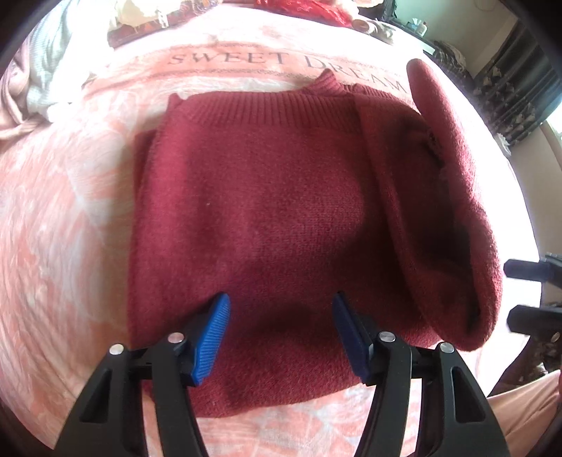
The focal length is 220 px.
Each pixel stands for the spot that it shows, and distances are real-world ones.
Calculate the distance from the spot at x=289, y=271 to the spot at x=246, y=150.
Estimated: 3.6 inches.
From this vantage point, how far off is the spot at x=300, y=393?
About 4.6 inches from the camera.
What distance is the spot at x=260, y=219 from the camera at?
Approximately 5.2 inches.
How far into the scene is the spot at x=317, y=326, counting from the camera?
About 5.0 inches from the camera.
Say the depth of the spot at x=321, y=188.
The spot at x=321, y=188 sits about 5.6 inches away.
